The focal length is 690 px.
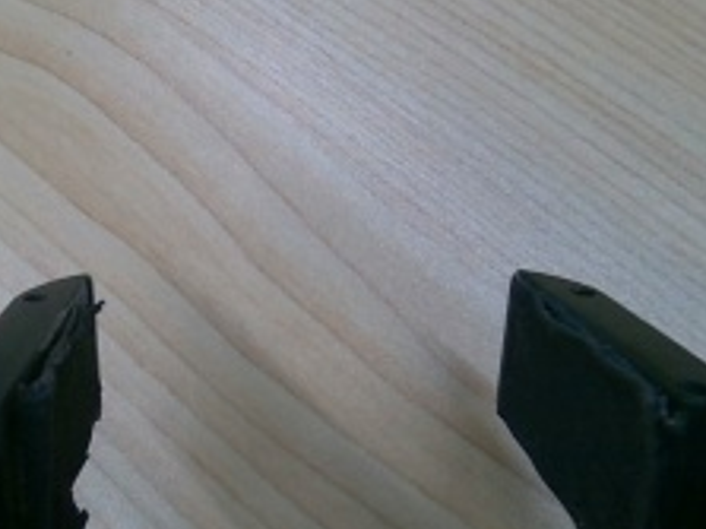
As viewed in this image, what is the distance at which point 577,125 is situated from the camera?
141 millimetres

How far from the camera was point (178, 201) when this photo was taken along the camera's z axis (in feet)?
0.442

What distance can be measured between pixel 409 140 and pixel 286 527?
76 millimetres

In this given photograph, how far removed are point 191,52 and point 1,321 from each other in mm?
89

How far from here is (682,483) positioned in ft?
0.229

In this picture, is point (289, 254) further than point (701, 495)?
Yes

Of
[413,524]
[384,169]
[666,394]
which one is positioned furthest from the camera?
[384,169]

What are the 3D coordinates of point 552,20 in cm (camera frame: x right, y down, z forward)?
(4.0, -5.0, 14.9)

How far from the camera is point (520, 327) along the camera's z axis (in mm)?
94

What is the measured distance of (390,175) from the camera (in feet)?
0.449

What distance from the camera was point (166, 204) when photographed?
13.4 centimetres

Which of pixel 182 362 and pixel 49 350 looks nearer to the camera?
pixel 49 350

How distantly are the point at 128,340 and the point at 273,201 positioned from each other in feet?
0.128

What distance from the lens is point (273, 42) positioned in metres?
0.147

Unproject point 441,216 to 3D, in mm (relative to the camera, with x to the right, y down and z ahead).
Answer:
(16, -9, 134)

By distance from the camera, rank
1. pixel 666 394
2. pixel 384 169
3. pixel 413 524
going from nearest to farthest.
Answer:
1. pixel 666 394
2. pixel 413 524
3. pixel 384 169

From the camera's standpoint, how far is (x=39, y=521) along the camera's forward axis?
6.6 centimetres

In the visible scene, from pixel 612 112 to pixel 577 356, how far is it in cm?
7.6

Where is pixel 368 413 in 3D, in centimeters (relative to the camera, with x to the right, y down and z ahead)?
(0.2, 2.6, 12.2)

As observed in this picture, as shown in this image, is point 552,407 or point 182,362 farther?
point 182,362

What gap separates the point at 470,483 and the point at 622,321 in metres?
0.048

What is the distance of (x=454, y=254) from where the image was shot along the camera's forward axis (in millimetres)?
132
